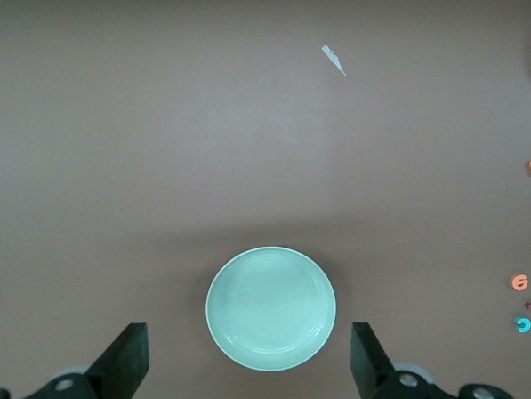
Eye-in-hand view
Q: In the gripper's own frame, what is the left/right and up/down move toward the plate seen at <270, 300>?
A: 0.7 centimetres right; 12.8 centimetres down.
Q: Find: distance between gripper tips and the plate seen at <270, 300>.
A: 38.7 centimetres.
